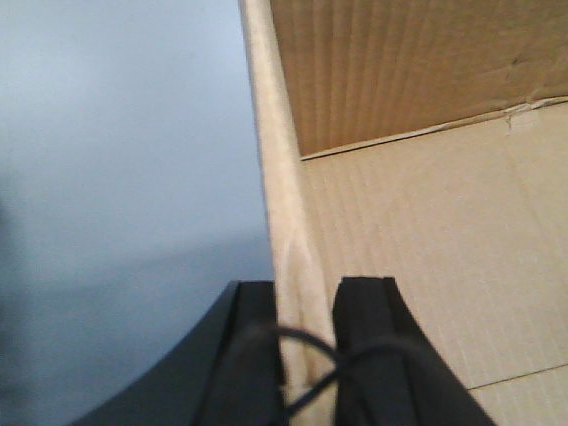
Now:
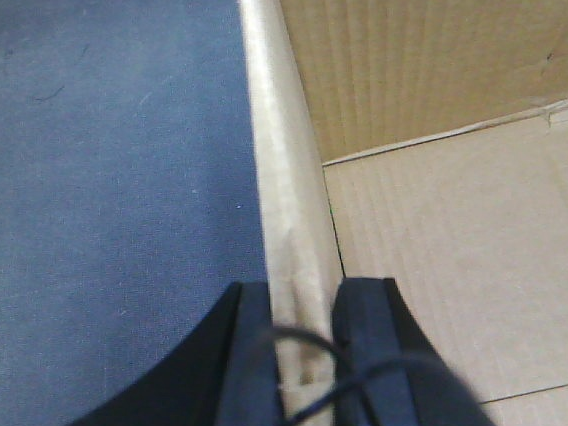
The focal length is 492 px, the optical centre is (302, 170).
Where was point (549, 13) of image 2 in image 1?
[520, 22]
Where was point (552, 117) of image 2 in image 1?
[512, 119]
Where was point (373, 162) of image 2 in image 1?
[344, 161]
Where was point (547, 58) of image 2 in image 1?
[512, 63]
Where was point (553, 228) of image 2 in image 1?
[513, 227]
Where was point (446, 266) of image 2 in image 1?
[414, 263]
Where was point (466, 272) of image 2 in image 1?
[433, 269]
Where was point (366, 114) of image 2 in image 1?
[341, 113]
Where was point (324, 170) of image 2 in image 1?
hidden
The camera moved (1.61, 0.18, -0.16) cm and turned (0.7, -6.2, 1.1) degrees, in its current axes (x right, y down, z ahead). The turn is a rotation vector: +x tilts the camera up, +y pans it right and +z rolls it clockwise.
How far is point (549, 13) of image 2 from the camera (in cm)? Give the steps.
Match in image 1: (520, 22)
Lens distortion: small
Without the rotation = (520, 22) rotated by (-0.7, 6.2, -1.1) degrees = (583, 16)
Shift in x = 583 - 549 = 34 px
Pixels from centre = 583 - 302 = 281 px
Depth = (focal length × move right - pixels from centre × move ahead) / shift = (492 × 1.61 - 281 × (-0.16)) / 34 = (792.12 - (-44.96)) / 34 = 837.08 / 34 = 24.6 cm
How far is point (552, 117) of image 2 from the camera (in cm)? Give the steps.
Match in image 1: (512, 119)
Lens distortion: small
Without the rotation = (512, 119) rotated by (-0.7, 6.2, -1.1) degrees = (577, 118)
Shift in x = 577 - 552 = 25 px
Pixels from centre = 577 - 302 = 275 px
Depth = (focal length × move right - pixels from centre × move ahead) / shift = (492 × 1.61 - 275 × (-0.16)) / 25 = (792.12 - (-44)) / 25 = 836.12 / 25 = 33.4 cm
